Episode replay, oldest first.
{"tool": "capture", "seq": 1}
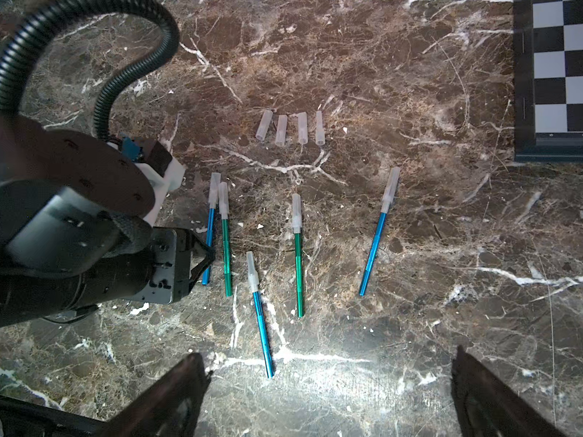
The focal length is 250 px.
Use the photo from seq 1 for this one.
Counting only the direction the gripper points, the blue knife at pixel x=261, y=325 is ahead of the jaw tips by 15.3 cm.
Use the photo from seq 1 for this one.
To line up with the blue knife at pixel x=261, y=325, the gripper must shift left.
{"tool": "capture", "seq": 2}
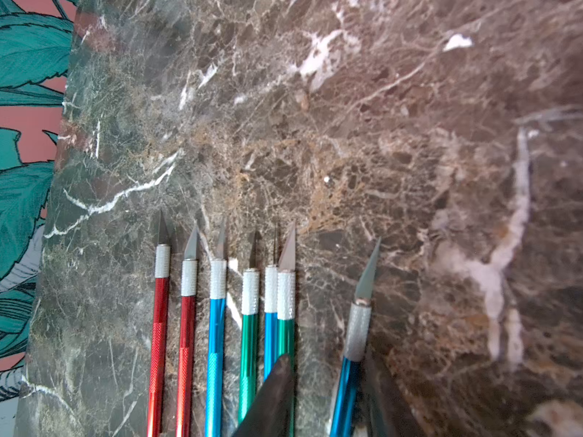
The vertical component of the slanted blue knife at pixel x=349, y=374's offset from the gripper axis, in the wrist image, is 0.5 cm down.
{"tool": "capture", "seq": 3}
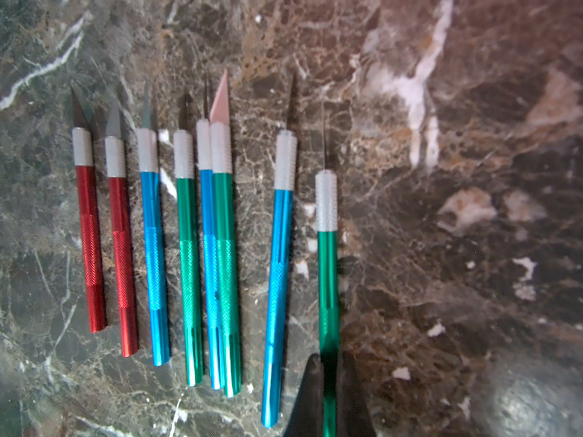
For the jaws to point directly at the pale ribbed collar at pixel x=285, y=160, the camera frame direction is up.
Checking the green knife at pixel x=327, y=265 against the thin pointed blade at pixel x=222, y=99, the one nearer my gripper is the green knife.
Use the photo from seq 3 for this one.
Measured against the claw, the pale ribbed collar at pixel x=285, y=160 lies left.
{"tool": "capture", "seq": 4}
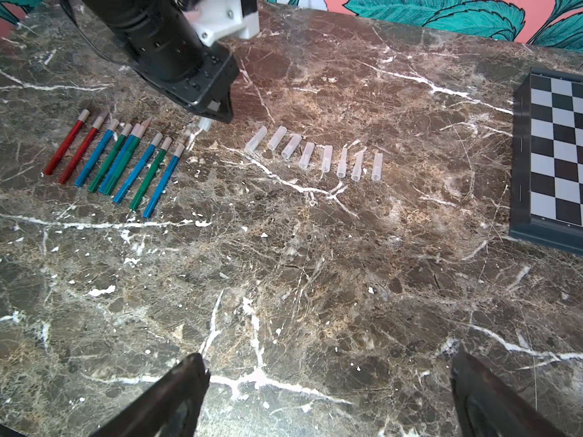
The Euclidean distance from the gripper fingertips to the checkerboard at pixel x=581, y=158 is 40.8 cm.
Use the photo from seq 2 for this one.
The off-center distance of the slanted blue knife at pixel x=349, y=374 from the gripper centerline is 0.9 cm right.
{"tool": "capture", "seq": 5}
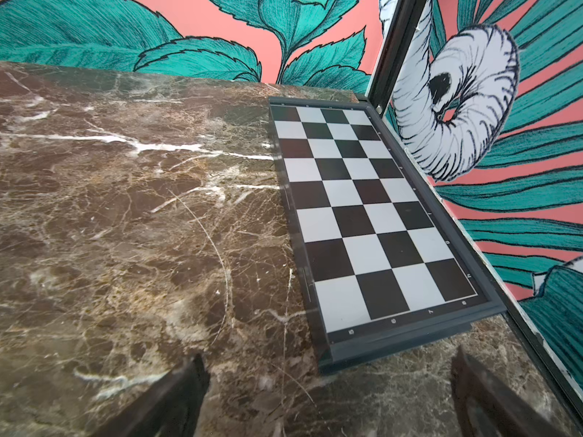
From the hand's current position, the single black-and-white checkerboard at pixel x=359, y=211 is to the right.
